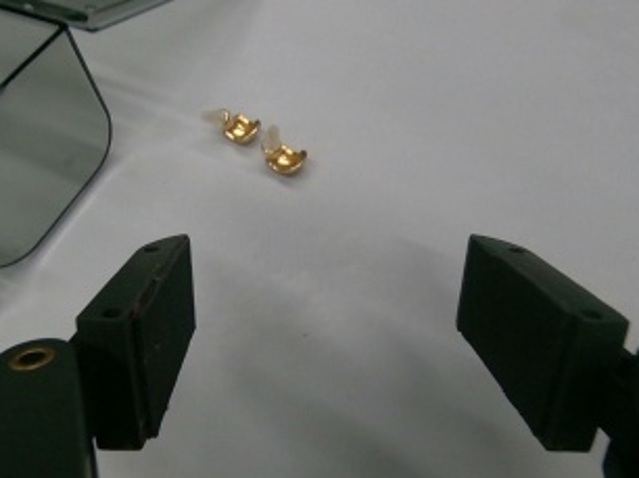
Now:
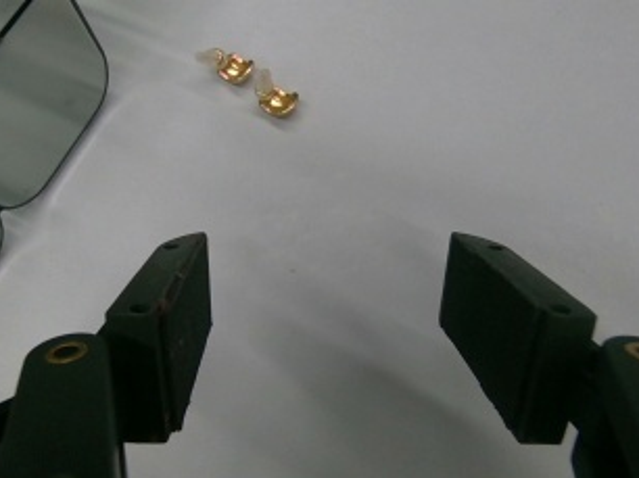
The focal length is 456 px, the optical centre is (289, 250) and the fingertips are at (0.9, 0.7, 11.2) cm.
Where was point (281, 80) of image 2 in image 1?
[288, 139]
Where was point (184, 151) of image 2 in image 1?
[187, 209]
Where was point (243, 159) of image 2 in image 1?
[249, 217]
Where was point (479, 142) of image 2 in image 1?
[494, 197]
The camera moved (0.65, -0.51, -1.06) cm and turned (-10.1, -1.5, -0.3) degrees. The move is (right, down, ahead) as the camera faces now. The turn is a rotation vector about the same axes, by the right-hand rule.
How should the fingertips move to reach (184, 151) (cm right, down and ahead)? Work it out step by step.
Match in image 1: (187, 209)
Lens distortion: small
Corrected for the turn = (187, 209) rotated by (10.1, 1.5, 0.3) degrees = (197, 126)
Shift in y = 126 − 151 = -25 px
Pixels from centre = 126 − 250 = -124 px
Depth = (focal length × move down − pixels from centre × move ahead) ÷ shift = (456 × (-0.51) − (-124) × (-1.06)) ÷ (-25) = (-232.56 − 131.44) ÷ (-25) = -364 ÷ (-25) = 14.6 cm
Right of the camera = (x − centre x) × depth ÷ focal length = (184 − 289) × 14.6 ÷ 456 = -3.4 cm
Down from the camera = (y − centre y) × depth ÷ focal length = (151 − 250) × 14.6 ÷ 456 = -3.2 cm
Offset = (right, down, depth) − fingertips = (-3.4, -3.2, 14.6) − (0.9, 0.7, 11.2) = (-4.3, -3.9, 3.4) cm
If I closed now, would that point be between the fingertips? no
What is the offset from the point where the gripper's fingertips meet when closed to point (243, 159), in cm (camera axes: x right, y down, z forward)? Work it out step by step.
Match in image 1: (249, 217)
Lens distortion: small
Corrected for the turn = (249, 217) rotated by (10.1, 1.5, 0.3) degrees = (260, 134)
Shift in y = 134 − 159 = -25 px
Pixels from centre = 134 − 250 = -116 px
Depth = (focal length × move down − pixels from centre × move ahead) ÷ shift = (456 × (-0.51) − (-116) × (-1.06)) ÷ (-25) = (-232.56 − 122.96) ÷ (-25) = -355.52 ÷ (-25) = 14.2 cm
Right of the camera = (x − centre x) × depth ÷ focal length = (243 − 289) × 14.2 ÷ 456 = -1.4 cm
Down from the camera = (y − centre y) × depth ÷ focal length = (159 − 250) × 14.2 ÷ 456 = -2.8 cm
Offset = (right, down, depth) − fingertips = (-1.4, -2.8, 14.2) − (0.9, 0.7, 11.2) = (-2.3, -3.5, 3.0) cm
If I closed now, would that point be between the fingertips? no
